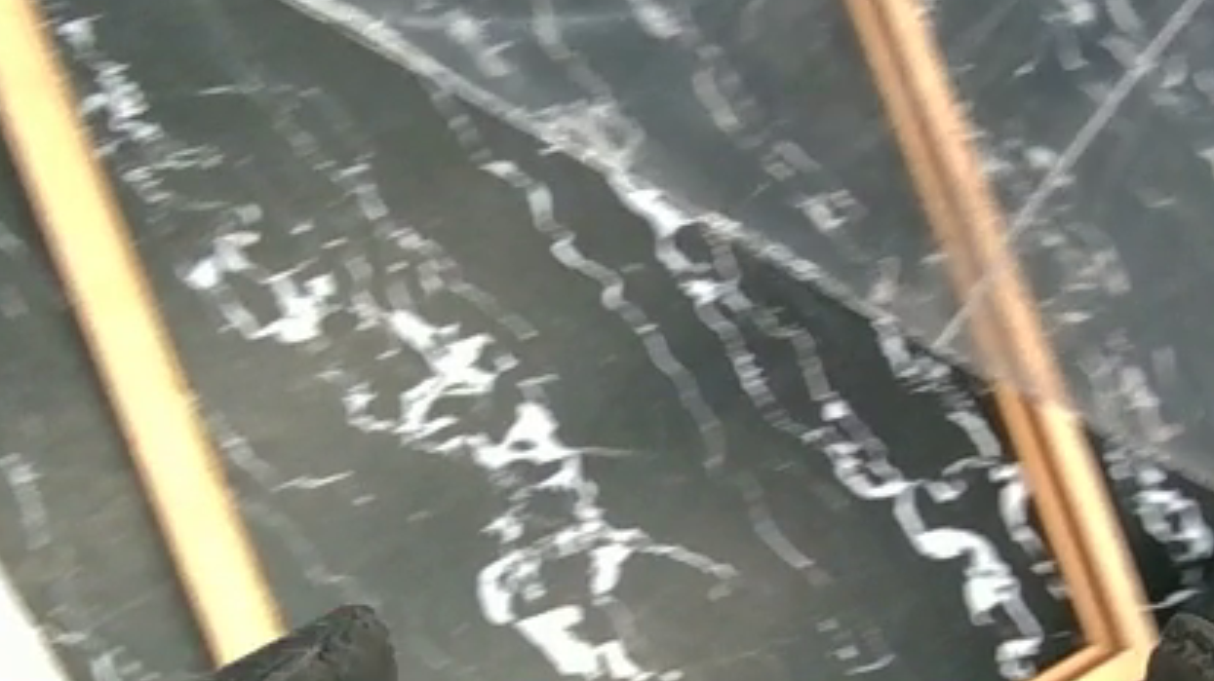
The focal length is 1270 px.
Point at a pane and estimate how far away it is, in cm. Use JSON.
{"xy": [656, 489], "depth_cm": 45.2}
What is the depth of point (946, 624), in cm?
50.4
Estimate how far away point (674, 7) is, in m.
0.485
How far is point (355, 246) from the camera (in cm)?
41.1
